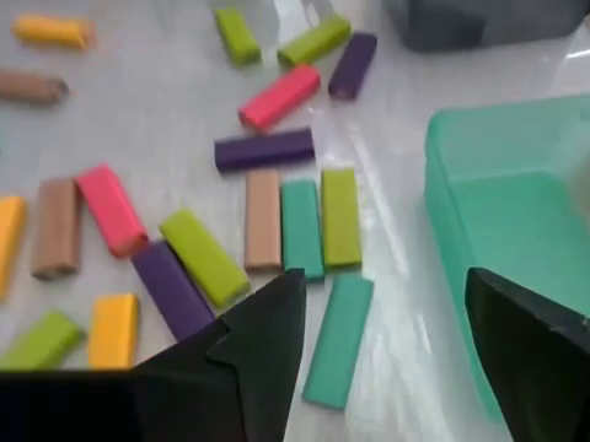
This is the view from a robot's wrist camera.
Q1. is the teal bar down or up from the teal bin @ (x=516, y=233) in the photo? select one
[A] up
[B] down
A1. B

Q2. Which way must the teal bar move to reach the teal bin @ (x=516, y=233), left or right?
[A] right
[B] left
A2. A

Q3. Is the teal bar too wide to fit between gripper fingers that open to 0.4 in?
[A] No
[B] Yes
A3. B

